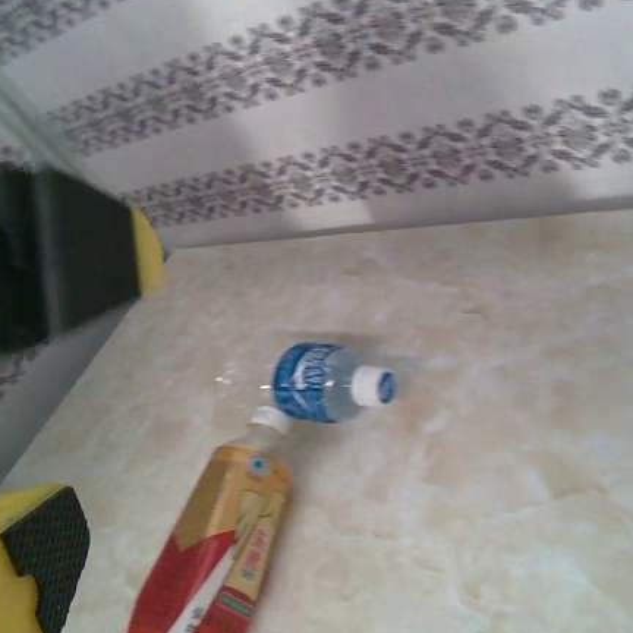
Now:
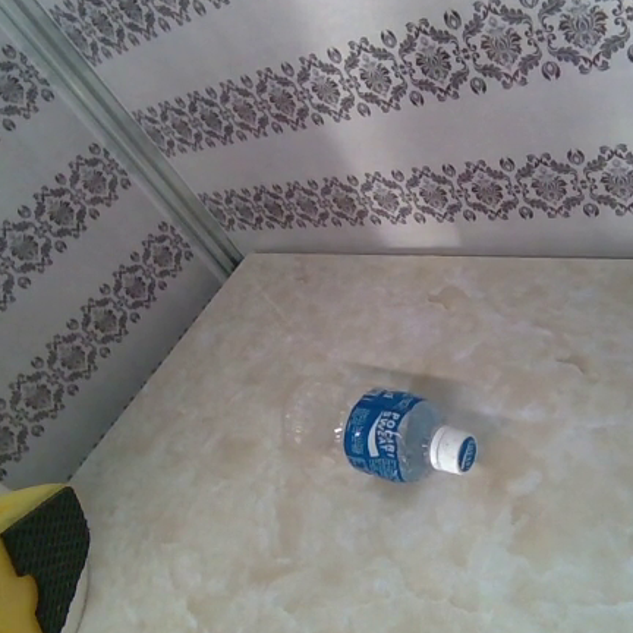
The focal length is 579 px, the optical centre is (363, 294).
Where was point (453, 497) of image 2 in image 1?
[373, 443]
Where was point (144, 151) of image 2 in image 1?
[60, 152]
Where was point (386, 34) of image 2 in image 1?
[283, 19]
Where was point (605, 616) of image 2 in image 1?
[508, 522]
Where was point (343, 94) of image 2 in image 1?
[249, 80]
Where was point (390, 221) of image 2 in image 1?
[306, 204]
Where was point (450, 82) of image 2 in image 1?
[347, 62]
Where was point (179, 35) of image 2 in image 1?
[86, 31]
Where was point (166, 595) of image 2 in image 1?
[104, 574]
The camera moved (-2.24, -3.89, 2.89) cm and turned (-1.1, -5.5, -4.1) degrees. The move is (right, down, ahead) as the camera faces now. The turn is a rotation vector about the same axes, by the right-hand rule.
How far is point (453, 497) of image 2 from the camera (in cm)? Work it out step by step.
Match in image 1: (373, 443)
Lens distortion: small
Without the rotation = (373, 443) rotated by (1.1, 5.5, 4.1) degrees = (418, 434)
Disparity in y = 434 − 497 = -63 px
Pixels from centre = 434 − 294 = 140 px
Depth = (focal length × move down − pixels from centre × move ahead) ÷ disparity = (579 × (-3.89) − 140 × 2.89) ÷ (-63) = (-2252.31 − 404.6) ÷ (-63) = -2656.91 ÷ (-63) = 42.2 cm
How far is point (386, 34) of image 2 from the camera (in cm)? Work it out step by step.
Match in image 1: (283, 19)
Lens distortion: small
Without the rotation = (283, 19) rotated by (1.1, 5.5, 4.1) degrees = (359, 4)
Disparity in y = 4 − 34 = -30 px
Pixels from centre = 4 − 294 = -290 px
Depth = (focal length × move down − pixels from centre × move ahead) ÷ disparity = (579 × (-3.89) − (-290) × 2.89) ÷ (-30) = (-2252.31 − (-838.1)) ÷ (-30) = -1414.21 ÷ (-30) = 47.1 cm
